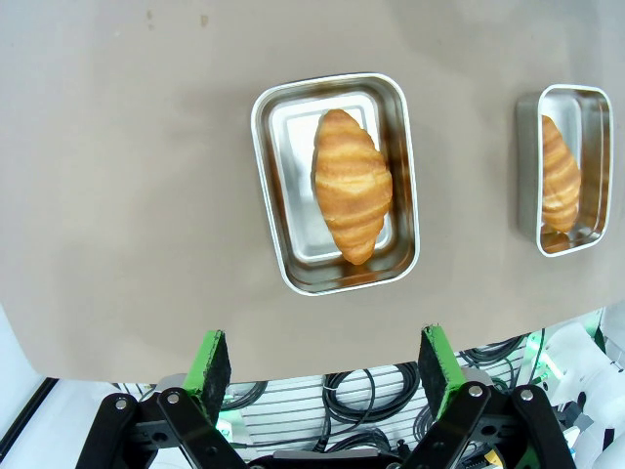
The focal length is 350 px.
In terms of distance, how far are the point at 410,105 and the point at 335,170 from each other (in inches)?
4.28

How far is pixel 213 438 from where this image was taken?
77 millimetres

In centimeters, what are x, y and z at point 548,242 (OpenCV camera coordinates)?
(27.5, 0.4, 35.0)

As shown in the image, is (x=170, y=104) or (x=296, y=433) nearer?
(x=170, y=104)

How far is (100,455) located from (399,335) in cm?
38.1

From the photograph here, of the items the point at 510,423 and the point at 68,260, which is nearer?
the point at 510,423

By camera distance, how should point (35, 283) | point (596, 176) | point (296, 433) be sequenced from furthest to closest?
1. point (296, 433)
2. point (35, 283)
3. point (596, 176)

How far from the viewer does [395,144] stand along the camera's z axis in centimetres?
30.3

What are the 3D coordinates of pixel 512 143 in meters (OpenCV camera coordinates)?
(0.221, -0.106, 0.339)

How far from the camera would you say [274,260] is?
1.195ft

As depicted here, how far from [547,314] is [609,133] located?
0.27 metres

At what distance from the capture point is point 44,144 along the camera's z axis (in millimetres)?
300

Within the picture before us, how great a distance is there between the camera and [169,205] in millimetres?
336

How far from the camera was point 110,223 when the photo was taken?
1.104ft

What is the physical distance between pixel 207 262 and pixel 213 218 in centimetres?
4.9

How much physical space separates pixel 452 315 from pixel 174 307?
32.9 cm

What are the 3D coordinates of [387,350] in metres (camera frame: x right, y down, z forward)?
(0.092, 0.136, 0.415)

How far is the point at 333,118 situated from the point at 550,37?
29.1 centimetres

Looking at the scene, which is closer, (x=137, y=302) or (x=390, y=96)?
(x=390, y=96)

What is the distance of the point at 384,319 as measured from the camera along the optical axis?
1.307 ft

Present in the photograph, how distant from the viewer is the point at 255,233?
0.35 m

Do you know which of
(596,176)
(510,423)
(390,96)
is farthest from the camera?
(596,176)

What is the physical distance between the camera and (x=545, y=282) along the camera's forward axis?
1.326ft
